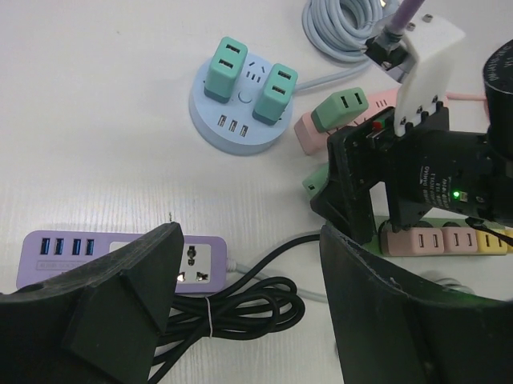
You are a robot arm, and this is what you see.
With x set to the round blue socket hub's center column, would img[:, x:] contain the dark green plug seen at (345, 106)'s center? -> yes
If this shot were printed on clear film and looked at from the back, would the round blue socket hub appear on the right or left of the purple power strip? -> left
Held up as a printed transparency and seen from its printed side, which side of the purple power strip would the dark green plug be on, left or right? -> right
